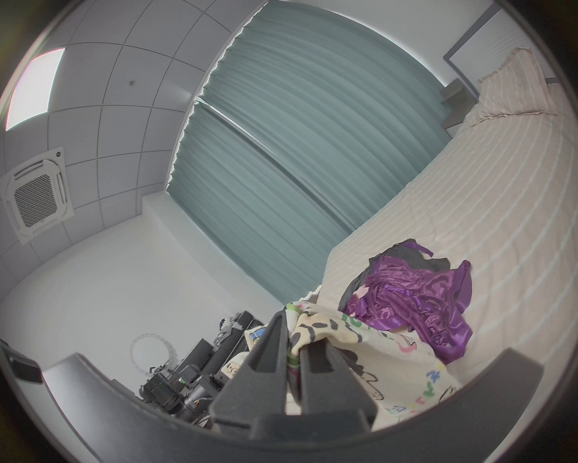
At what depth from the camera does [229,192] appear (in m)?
1.845

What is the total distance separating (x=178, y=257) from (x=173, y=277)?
0.316 meters

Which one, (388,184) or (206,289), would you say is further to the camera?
(206,289)

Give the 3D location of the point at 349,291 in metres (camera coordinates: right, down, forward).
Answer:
(0.266, 0.260, 0.629)

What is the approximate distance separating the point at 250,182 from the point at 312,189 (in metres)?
0.723

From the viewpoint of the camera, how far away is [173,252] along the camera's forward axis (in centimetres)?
200.3

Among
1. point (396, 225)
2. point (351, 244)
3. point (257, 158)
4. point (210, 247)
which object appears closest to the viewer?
point (396, 225)

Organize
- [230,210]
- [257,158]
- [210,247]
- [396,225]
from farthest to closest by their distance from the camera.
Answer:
[210,247]
[230,210]
[257,158]
[396,225]

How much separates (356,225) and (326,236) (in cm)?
34.7

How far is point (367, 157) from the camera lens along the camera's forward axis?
1.226 m

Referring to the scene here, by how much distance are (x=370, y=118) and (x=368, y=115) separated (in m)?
0.037

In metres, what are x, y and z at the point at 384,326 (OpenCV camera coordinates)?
(0.269, 0.266, 0.352)

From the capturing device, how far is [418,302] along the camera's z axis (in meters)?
0.311

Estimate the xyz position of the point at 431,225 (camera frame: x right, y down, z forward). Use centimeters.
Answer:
(60.8, -2.8, 51.8)

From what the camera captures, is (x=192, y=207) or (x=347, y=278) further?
(x=192, y=207)

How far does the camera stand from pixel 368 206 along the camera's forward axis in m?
1.378

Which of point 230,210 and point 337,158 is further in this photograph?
point 230,210

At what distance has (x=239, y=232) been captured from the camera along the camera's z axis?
2.044 metres

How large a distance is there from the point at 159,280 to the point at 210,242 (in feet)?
3.065

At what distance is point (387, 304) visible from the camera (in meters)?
0.389

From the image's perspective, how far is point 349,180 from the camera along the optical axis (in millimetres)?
1358

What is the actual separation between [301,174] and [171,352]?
2.481 metres

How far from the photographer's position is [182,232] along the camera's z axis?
204.8 centimetres
